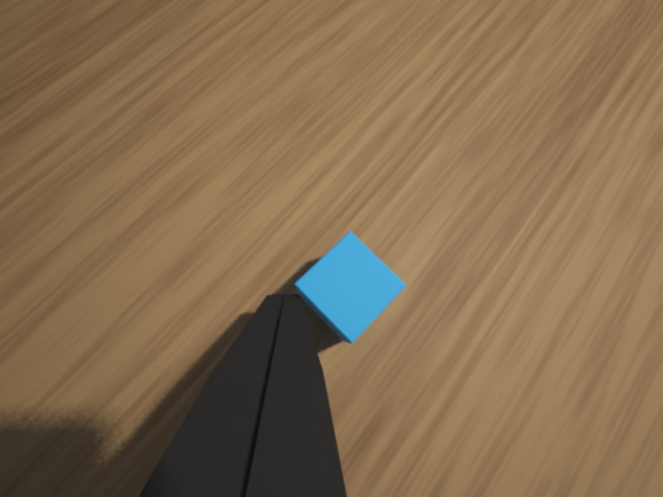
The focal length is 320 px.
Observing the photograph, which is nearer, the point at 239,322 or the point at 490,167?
the point at 239,322

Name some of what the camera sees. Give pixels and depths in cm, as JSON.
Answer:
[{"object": "block", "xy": [349, 287], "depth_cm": 15.7}]

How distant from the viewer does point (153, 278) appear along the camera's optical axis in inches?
7.52

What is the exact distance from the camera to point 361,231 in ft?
0.68

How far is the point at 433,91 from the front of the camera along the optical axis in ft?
0.78

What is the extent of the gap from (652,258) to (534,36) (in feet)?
0.64

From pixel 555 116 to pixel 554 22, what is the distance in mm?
94

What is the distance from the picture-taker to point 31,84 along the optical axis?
0.717ft

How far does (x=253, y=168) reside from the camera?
0.21 meters

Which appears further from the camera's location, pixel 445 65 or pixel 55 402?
pixel 445 65

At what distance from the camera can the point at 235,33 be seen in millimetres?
241

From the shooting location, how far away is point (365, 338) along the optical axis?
190mm

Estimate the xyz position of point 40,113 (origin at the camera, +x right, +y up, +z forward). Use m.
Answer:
(-0.197, 0.092, 0.213)

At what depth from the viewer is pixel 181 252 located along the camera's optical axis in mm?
196

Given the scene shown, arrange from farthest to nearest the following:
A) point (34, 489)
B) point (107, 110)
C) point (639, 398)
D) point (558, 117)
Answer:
1. point (558, 117)
2. point (107, 110)
3. point (639, 398)
4. point (34, 489)

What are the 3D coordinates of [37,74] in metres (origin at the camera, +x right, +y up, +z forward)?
(-0.206, 0.122, 0.221)

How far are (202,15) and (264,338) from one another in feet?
0.83

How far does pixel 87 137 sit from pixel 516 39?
13.07 inches
